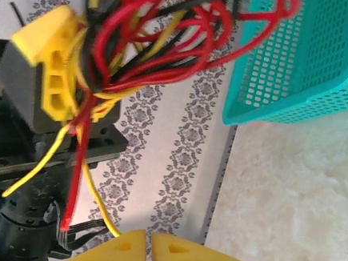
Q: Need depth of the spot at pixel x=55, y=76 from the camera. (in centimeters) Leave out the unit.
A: 16.7
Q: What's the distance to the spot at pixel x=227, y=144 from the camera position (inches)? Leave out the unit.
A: 30.5
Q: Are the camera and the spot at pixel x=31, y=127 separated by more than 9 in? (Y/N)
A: N.
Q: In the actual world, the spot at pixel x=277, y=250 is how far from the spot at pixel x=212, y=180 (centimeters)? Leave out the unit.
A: 31.3
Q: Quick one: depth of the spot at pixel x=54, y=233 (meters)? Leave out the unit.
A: 0.239
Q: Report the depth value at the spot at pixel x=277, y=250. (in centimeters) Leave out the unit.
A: 45.5
